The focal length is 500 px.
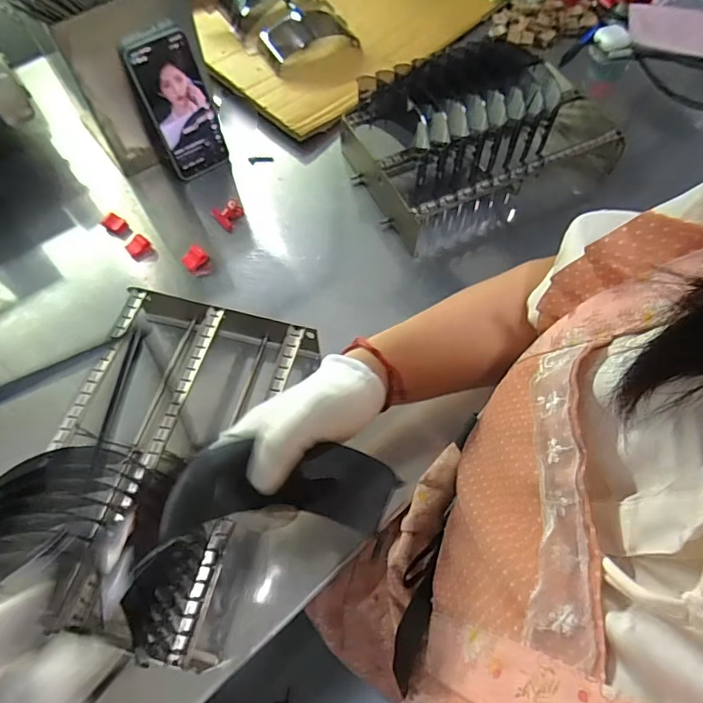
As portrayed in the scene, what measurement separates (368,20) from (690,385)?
81.5 cm

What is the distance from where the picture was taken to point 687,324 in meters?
0.20

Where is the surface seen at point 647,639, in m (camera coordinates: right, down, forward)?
(0.110, 0.107, 0.184)

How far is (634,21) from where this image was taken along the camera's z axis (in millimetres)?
843

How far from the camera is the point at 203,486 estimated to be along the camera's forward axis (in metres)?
0.30

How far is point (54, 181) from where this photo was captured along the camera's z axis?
690 millimetres

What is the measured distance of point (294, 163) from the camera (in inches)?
27.79

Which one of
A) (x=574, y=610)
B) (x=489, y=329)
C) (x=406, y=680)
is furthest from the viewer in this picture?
(x=406, y=680)

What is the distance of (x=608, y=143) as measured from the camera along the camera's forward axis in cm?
65.2

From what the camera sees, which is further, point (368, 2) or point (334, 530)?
point (368, 2)

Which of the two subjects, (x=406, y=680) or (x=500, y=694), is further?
(x=406, y=680)

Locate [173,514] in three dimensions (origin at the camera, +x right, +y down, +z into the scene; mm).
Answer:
(-104, 95, 291)

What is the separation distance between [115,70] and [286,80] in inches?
10.22

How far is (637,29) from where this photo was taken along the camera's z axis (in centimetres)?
82.4

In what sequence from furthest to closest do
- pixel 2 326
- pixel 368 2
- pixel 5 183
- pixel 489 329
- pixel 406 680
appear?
pixel 368 2, pixel 5 183, pixel 2 326, pixel 406 680, pixel 489 329

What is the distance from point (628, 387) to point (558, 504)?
0.07 meters

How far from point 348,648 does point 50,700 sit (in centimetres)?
39.0

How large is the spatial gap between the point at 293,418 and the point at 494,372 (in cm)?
18.3

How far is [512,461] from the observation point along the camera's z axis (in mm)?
276

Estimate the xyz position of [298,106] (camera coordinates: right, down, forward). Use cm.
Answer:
(-7.6, -35.0, 71.1)

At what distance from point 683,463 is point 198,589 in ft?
1.15

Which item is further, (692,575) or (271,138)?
(271,138)

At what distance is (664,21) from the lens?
849mm
